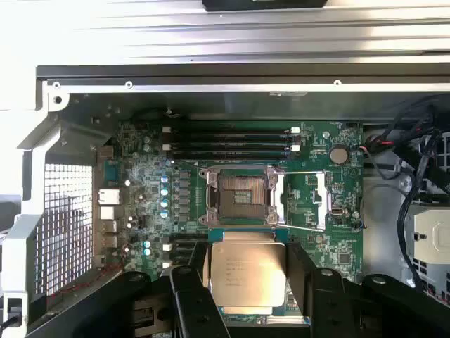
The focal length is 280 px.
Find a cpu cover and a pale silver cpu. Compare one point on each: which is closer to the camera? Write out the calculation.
Cpu cover: at (320, 201), depth ≈ 32.6 cm
Pale silver cpu: at (247, 272), depth ≈ 13.6 cm
Compare the depths: 13.6 < 32.6
Closer to the camera: pale silver cpu
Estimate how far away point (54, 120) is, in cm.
19.6
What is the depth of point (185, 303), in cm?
8.1
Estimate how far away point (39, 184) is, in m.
0.201
